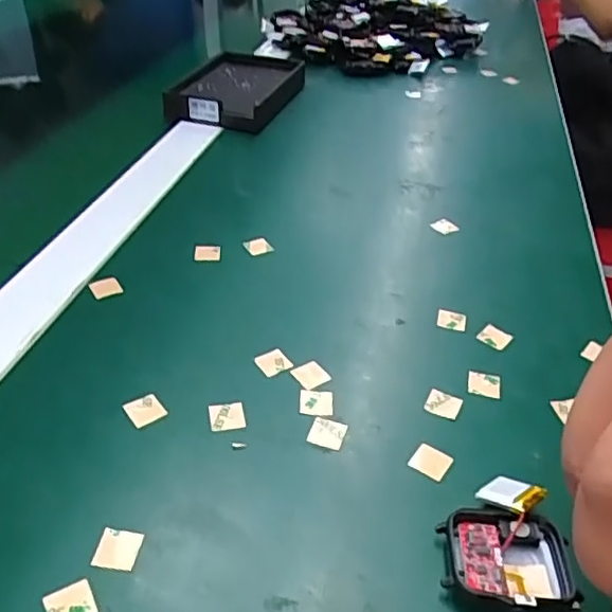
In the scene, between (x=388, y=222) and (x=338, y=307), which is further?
(x=388, y=222)

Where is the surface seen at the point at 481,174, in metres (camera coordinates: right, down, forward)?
(0.143, -0.107, 0.517)

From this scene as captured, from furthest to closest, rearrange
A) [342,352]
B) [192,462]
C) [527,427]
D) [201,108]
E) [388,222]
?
1. [201,108]
2. [388,222]
3. [342,352]
4. [527,427]
5. [192,462]

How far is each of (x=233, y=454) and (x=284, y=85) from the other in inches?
16.79

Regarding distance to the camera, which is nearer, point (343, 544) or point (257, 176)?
point (343, 544)

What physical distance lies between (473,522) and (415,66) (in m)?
0.569

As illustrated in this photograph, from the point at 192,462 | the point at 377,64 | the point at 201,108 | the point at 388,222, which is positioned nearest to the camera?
the point at 192,462

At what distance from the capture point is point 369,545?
9.61 inches

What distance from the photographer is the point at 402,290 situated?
1.222 ft

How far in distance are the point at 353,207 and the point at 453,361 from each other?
16.5 centimetres

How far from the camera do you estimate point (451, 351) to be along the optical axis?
1.098 feet

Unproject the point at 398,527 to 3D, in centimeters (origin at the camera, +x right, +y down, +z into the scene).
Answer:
(3.7, 8.8, 25.2)

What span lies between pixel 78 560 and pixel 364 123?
0.466 metres

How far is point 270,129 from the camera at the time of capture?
21.89 inches

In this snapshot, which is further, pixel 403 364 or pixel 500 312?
pixel 500 312

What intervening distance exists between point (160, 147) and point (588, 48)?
771 mm

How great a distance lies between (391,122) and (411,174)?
116mm

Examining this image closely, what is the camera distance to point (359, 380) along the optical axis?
1.033ft

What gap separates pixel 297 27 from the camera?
0.737 metres

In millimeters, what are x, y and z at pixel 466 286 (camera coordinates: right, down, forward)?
(95, -12, 377)

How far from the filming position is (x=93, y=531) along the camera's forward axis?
0.241 metres

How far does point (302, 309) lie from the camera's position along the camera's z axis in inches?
13.96

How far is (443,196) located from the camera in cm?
47.3
